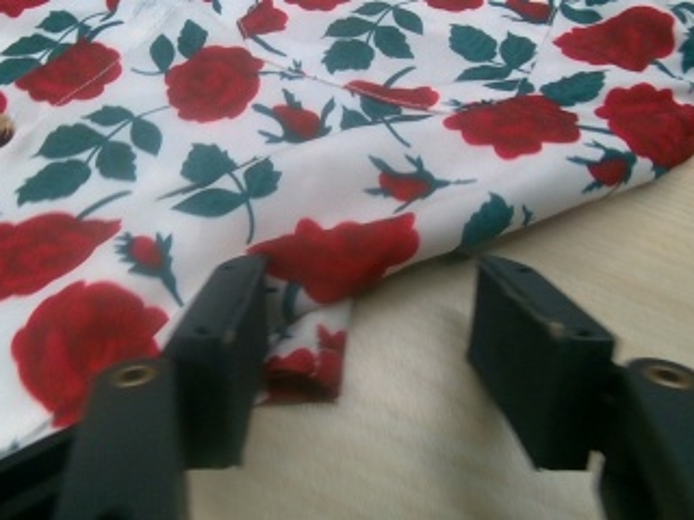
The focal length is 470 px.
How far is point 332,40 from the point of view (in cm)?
16.8

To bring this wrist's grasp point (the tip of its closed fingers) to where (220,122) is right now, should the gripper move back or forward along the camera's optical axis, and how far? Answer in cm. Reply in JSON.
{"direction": "forward", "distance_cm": 3.3}

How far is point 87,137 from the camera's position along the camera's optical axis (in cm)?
14.0

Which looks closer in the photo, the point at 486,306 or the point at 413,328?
the point at 486,306

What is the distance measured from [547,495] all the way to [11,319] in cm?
12.4

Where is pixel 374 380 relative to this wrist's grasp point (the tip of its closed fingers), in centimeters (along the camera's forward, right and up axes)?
(-0.7, 0.2, -2.0)

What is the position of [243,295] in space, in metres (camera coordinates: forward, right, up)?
(0.079, -0.017, -0.006)

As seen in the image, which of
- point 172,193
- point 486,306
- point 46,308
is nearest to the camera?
point 486,306

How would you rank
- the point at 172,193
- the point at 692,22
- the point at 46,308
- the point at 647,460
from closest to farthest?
1. the point at 647,460
2. the point at 46,308
3. the point at 172,193
4. the point at 692,22

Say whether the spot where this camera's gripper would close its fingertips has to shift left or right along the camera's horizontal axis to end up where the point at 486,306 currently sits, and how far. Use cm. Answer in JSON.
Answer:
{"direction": "right", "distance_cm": 2.2}

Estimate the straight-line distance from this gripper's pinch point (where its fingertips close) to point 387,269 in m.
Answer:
0.009

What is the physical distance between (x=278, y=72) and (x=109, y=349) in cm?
10.7

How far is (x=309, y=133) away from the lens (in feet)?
0.472

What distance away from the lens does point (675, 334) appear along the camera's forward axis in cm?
11.4

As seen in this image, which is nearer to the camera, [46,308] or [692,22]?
[46,308]

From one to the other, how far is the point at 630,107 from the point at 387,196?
8.4 centimetres

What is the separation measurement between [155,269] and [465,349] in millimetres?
76

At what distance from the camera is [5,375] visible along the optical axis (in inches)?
4.00

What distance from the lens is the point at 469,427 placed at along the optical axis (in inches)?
3.97

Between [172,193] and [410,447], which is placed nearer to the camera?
[410,447]

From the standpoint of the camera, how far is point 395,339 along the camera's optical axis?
0.111 m

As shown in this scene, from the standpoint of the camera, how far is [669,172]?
0.140 m

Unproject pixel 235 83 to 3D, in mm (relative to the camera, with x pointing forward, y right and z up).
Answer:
(155, -37, 59)

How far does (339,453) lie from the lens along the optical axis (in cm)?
9.7

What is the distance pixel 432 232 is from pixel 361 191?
2.3cm

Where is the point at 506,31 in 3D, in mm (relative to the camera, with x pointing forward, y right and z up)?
(173, 58, 83)

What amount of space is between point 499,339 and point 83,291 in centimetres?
9.4
